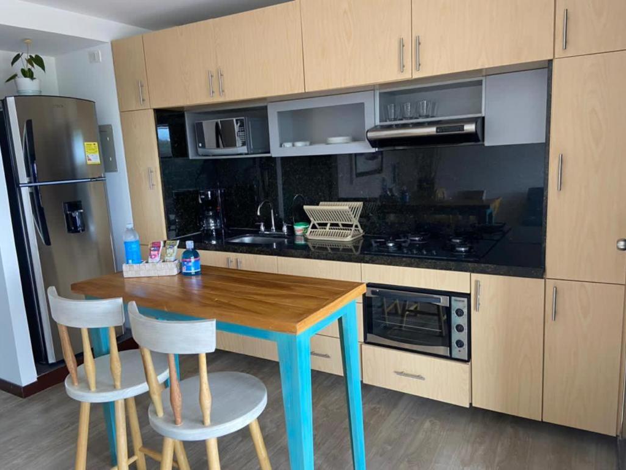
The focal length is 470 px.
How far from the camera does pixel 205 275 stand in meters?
2.23

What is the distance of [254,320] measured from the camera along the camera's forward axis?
161 cm

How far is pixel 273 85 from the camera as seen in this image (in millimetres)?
2918

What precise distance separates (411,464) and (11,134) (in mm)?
2984

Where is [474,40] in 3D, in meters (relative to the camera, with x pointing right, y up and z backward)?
(0.78, 0.93, -2.29)

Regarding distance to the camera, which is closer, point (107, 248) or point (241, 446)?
point (241, 446)

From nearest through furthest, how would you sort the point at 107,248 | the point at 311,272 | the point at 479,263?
1. the point at 479,263
2. the point at 311,272
3. the point at 107,248

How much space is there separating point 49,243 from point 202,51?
1.63 meters

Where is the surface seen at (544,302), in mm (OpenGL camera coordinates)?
(1089, -318, -2231)

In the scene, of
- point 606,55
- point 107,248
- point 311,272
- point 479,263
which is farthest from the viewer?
point 107,248

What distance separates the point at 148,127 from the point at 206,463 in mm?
2310

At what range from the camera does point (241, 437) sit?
244 centimetres

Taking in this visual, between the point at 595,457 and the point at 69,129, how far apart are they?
3.60 metres

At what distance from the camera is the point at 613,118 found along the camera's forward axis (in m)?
2.01

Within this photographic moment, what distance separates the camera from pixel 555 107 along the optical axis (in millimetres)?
2120

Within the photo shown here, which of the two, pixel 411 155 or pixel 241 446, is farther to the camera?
pixel 411 155

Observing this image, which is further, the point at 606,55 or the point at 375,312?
the point at 375,312

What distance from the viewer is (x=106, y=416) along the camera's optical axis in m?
2.14

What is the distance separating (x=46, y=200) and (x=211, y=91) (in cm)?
130

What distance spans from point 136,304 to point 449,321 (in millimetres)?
1548

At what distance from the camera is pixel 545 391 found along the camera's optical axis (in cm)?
229

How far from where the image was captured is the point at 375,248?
2809 millimetres

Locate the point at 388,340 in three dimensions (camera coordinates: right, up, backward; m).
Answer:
(0.43, -0.60, -2.70)
